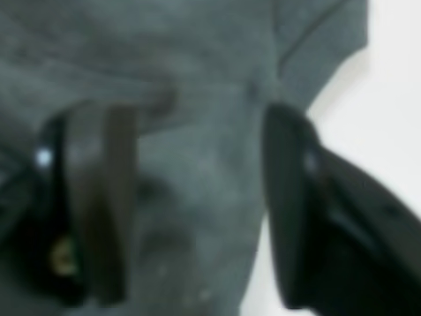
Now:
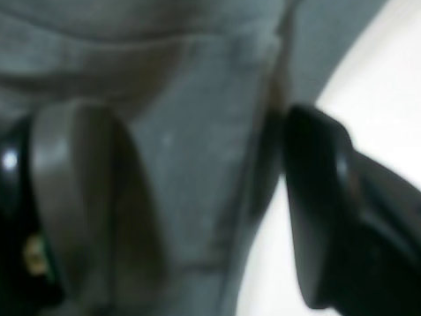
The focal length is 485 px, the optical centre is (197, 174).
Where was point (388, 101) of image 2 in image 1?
[347, 129]
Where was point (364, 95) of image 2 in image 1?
[330, 125]
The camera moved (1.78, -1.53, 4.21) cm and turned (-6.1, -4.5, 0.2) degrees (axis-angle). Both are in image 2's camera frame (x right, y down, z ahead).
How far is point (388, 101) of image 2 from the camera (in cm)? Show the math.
In image 1: (347, 129)
Lens distortion: small
With the camera's turn undone = (347, 129) rotated by (6.1, 4.5, -0.2) degrees = (392, 74)
Disparity in y = 74 - 101 = -27 px
Pixels from centre = 74 - 174 = -100 px
Depth = (focal length * move down - pixels from centre * move ahead) / disparity = (485 * (-1.53) - (-100) * 4.21) / (-27) = (-742.05 - (-421)) / (-27) = -321.05 / (-27) = 11.9 cm
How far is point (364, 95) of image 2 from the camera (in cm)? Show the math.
In image 1: (330, 125)
Lens distortion: small
With the camera's turn undone = (330, 125) rotated by (6.1, 4.5, -0.2) degrees = (374, 70)
Disparity in y = 70 - 95 = -25 px
Pixels from centre = 70 - 174 = -104 px
Depth = (focal length * move down - pixels from centre * move ahead) / disparity = (485 * (-1.53) - (-104) * 4.21) / (-25) = (-742.05 - (-437.84)) / (-25) = -304.21 / (-25) = 12.2 cm
